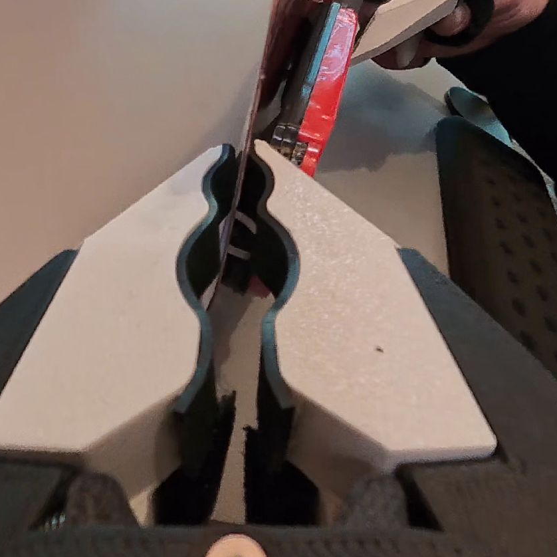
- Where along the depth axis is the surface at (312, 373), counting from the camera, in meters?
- 0.076 meters
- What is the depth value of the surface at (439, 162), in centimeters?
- 38.8 centimeters
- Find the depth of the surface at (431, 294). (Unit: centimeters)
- 8.9 centimeters
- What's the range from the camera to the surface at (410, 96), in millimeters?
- 420 millimeters
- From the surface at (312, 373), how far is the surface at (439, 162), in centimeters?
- 34.6 centimeters
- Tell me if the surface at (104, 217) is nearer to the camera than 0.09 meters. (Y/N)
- N
